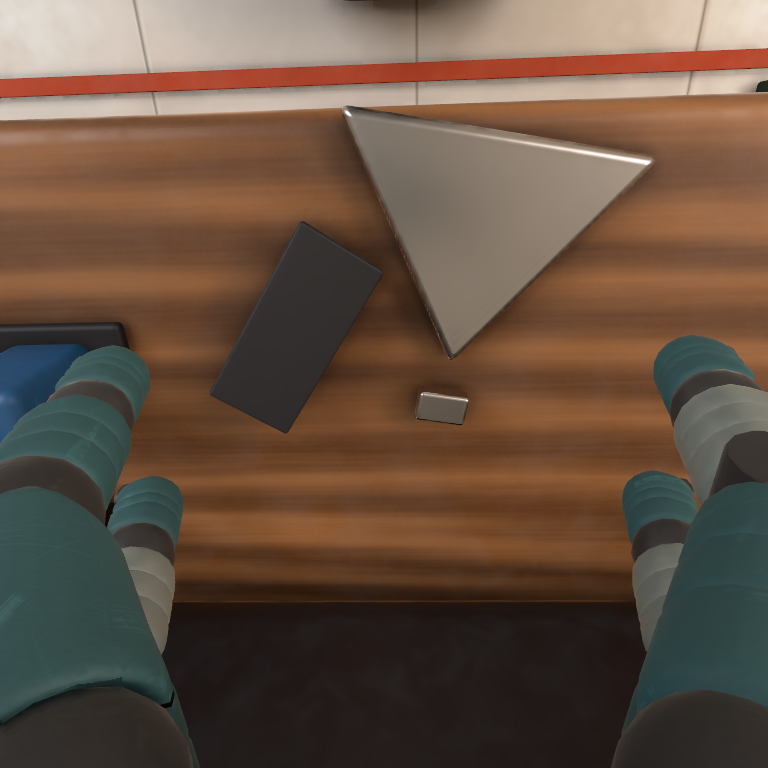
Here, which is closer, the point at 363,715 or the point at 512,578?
the point at 363,715

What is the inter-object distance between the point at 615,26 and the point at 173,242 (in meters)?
0.965

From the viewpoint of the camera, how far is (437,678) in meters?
0.350

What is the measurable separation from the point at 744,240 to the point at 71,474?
366 millimetres

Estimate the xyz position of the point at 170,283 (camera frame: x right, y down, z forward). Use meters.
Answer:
(-0.137, -0.065, 0.329)

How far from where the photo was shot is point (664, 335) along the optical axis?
336mm

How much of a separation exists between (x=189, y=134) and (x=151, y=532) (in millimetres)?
255

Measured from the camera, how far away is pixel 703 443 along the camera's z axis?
81mm

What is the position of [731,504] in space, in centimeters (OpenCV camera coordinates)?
(4.3, 1.5, 6.3)

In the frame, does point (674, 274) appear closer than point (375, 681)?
Yes

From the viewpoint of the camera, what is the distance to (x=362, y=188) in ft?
0.988

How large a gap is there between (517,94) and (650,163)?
802mm

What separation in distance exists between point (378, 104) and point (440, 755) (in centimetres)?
100.1

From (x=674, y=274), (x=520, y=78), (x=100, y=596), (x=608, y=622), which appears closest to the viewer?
(x=100, y=596)

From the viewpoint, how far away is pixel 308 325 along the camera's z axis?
310mm

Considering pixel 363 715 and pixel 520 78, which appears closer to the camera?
pixel 363 715

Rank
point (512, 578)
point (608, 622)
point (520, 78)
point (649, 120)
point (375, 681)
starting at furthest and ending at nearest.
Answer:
1. point (520, 78)
2. point (512, 578)
3. point (608, 622)
4. point (375, 681)
5. point (649, 120)

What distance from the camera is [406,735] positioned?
1.043 ft

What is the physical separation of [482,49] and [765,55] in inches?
19.65

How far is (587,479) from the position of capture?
38.8 cm

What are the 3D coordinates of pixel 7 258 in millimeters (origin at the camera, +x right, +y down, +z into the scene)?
(-239, -80, 325)

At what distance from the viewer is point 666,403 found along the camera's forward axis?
106mm

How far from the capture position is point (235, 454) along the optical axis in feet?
1.267
